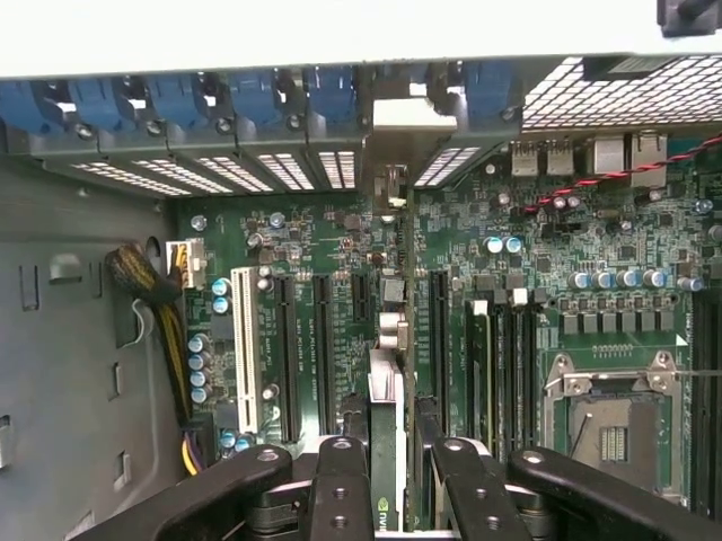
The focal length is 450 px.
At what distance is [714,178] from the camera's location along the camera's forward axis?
23.7 centimetres

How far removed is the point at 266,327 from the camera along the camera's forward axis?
240 millimetres

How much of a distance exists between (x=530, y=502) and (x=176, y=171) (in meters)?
0.151

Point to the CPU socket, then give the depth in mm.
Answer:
(614, 411), 241 mm

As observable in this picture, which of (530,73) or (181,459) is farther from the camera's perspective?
(181,459)

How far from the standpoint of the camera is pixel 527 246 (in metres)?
0.238

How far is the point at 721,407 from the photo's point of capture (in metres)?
0.239

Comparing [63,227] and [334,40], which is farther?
[63,227]

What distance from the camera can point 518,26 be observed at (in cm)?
8.6

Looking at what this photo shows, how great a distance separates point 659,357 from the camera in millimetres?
242

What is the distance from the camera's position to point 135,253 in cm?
17.3

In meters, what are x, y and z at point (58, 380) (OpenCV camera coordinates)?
(-0.103, 0.036, 0.149)

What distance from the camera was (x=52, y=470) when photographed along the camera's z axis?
14.4 centimetres

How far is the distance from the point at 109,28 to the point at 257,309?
0.541ft

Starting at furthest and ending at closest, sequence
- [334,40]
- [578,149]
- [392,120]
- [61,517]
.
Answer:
1. [578,149]
2. [61,517]
3. [392,120]
4. [334,40]

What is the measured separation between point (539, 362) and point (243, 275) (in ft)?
0.542

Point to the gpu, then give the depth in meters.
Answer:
[387, 418], 0.136 meters

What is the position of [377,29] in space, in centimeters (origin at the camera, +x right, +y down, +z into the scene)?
(0.3, -4.8, 8.6)

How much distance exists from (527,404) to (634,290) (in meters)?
0.085
